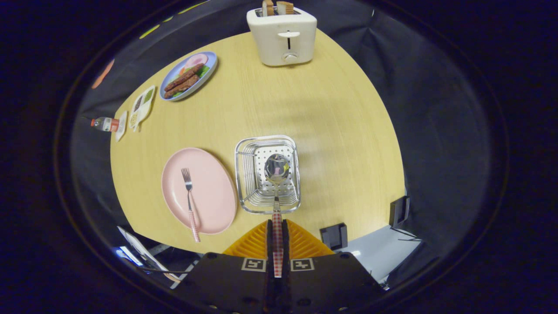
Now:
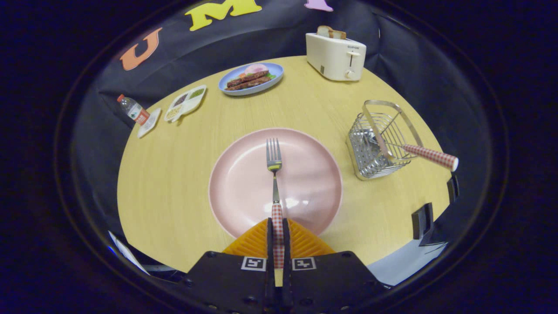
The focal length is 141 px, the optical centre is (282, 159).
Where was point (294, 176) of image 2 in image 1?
[206, 184]
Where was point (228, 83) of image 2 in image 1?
[165, 88]
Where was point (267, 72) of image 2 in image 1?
[200, 67]
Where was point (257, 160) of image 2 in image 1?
[184, 170]
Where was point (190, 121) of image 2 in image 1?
[146, 126]
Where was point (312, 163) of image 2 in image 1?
[217, 175]
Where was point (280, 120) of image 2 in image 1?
[200, 130]
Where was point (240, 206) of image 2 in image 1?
[181, 201]
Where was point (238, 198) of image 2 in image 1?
[179, 196]
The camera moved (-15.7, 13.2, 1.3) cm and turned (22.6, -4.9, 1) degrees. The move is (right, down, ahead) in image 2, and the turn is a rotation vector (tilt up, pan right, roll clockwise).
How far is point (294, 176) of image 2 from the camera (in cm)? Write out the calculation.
Same point in image 1: (206, 184)
Lens distortion: too large to triangulate
Depth by eye ≈ 21.8 cm
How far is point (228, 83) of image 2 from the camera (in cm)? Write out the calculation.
Same point in image 1: (165, 88)
Lens distortion: too large to triangulate
Depth by eye ≈ 31.8 cm
